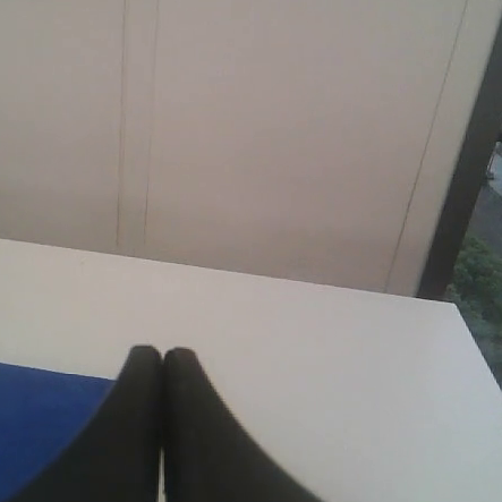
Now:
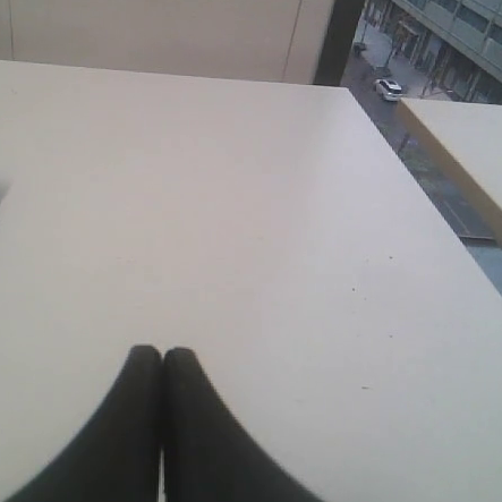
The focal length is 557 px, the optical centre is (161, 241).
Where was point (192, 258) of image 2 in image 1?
hidden
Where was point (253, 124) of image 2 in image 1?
[359, 342]
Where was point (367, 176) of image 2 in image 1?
[470, 415]
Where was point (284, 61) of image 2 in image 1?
[396, 245]
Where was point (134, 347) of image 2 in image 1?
on the gripper
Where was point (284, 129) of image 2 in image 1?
[390, 351]
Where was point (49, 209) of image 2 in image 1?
hidden
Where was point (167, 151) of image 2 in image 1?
[277, 370]
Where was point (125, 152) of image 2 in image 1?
[240, 368]
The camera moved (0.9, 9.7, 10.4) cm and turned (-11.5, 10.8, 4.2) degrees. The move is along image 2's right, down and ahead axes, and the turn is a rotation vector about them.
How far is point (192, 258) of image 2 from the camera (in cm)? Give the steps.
Match in image 1: hidden, so can't triangulate
Estimated depth ≈ 40.9 cm
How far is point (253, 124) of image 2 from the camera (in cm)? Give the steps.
Match in image 1: (359, 342)
Lens distortion: small
Corrected for the turn = (359, 342) rotated by (11.5, -10.8, -4.2) degrees = (247, 217)
Shift in y = 217 - 124 = 93 px
Pixels from centre = 217 - 241 = -24 px
Depth = (focal length × move down - pixels from centre × move ahead) / shift = (557 × 9.7 - (-24) × 10.4) / 93 = (5402.9 - (-249.6)) / 93 = 5652.5 / 93 = 60.8 cm
